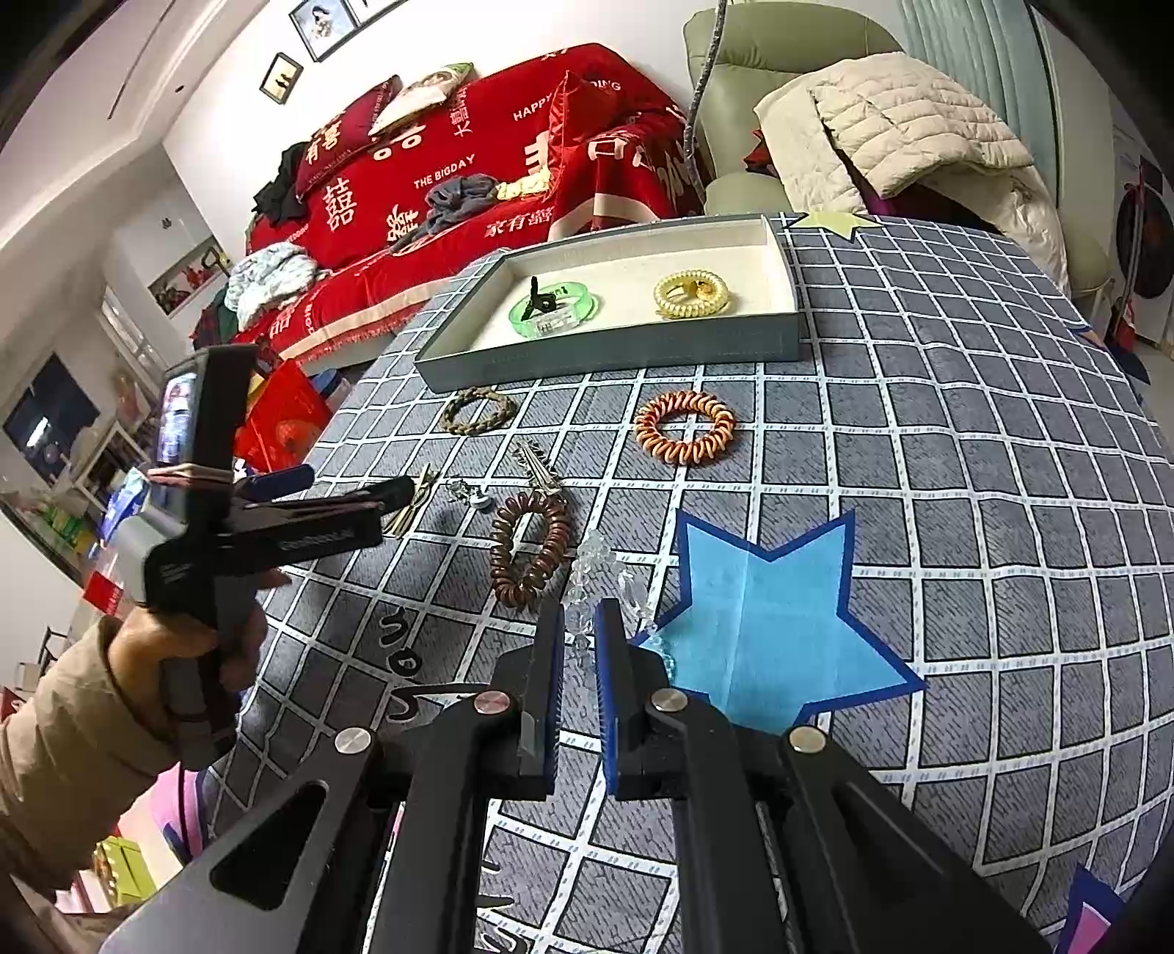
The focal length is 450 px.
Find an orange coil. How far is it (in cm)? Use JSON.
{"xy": [706, 448], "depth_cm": 22.2}
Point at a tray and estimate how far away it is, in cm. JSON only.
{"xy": [743, 260], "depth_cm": 35.3}
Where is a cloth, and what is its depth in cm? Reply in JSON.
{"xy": [462, 197], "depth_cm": 123.7}
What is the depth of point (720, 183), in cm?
69.4
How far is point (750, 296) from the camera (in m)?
0.311
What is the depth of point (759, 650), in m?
0.161
